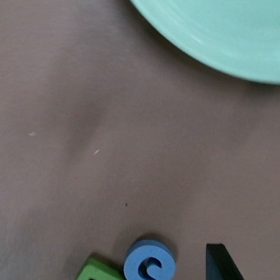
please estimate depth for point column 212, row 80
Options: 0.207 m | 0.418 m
0.207 m

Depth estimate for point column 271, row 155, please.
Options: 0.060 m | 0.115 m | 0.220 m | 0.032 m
0.220 m

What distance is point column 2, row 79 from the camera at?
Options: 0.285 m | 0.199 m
0.199 m

